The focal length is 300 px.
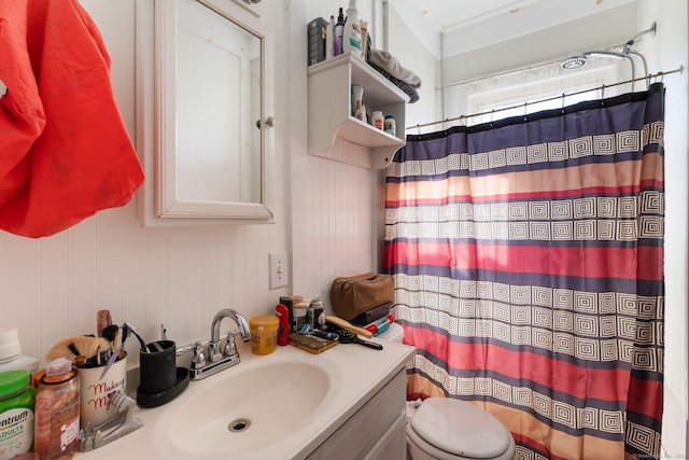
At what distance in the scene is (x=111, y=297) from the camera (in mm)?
699

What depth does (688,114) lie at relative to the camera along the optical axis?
1.07 meters

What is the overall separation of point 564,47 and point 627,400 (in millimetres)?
2107

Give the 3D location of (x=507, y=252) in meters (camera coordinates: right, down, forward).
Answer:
(0.78, 0.11, 1.41)

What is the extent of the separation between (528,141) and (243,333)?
144cm

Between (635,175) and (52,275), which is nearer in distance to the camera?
(52,275)

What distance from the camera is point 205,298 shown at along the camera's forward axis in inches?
34.4

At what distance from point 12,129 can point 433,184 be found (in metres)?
1.55

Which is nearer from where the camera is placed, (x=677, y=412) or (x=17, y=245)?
(x=17, y=245)

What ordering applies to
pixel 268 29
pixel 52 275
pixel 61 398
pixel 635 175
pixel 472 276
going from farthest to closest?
1. pixel 472 276
2. pixel 635 175
3. pixel 268 29
4. pixel 52 275
5. pixel 61 398

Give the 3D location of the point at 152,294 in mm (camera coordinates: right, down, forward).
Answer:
(-499, 168, 767)

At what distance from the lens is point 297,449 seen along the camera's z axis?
0.54m

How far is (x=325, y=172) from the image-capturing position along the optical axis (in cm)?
132

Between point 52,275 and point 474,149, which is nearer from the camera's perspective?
point 52,275

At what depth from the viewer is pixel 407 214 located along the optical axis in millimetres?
1694

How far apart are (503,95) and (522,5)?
0.59 meters

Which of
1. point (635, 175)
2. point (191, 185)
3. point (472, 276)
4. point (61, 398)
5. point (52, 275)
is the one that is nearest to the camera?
point (61, 398)

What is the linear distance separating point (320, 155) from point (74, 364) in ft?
3.30

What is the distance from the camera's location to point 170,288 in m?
0.80

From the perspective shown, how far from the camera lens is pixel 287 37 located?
112 cm

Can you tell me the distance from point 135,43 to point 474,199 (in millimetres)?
1443

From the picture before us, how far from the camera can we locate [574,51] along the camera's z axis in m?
1.96

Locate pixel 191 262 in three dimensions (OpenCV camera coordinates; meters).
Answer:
(-0.44, 0.09, 0.84)
